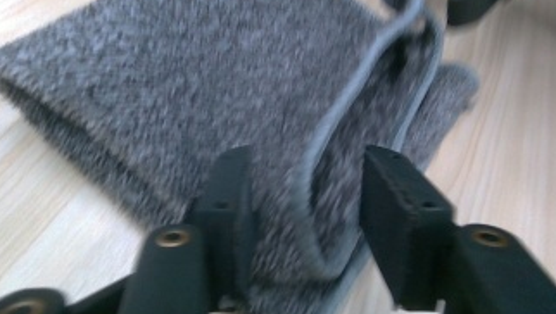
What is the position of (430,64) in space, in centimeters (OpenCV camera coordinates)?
(6.7, -4.1, 16.5)

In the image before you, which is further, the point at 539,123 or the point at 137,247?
the point at 539,123

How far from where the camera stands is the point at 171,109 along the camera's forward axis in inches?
4.43

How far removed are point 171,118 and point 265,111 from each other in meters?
0.03

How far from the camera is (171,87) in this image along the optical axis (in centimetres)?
11.7

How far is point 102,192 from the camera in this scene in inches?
4.86

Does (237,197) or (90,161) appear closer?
(237,197)

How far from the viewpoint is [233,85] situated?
0.430ft

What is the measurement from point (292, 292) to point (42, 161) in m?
0.10

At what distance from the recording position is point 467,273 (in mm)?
62

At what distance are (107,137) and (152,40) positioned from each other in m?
0.04

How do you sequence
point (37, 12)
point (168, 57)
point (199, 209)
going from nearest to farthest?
point (199, 209), point (168, 57), point (37, 12)

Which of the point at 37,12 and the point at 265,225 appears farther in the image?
the point at 37,12

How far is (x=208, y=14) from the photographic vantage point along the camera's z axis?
5.66 inches

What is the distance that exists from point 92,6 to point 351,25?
4.23 inches

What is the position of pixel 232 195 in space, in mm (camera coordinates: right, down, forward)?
(-9, 8, 77)

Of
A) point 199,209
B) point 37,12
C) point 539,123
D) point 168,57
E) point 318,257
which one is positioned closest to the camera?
point 199,209

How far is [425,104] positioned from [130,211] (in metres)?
0.13

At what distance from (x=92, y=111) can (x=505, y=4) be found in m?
0.27

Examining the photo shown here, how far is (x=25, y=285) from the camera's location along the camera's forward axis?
0.11 meters

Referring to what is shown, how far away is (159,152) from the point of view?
0.334 ft

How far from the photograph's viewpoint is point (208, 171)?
0.11m

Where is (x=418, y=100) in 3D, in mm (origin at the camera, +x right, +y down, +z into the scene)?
(60, -24, 160)
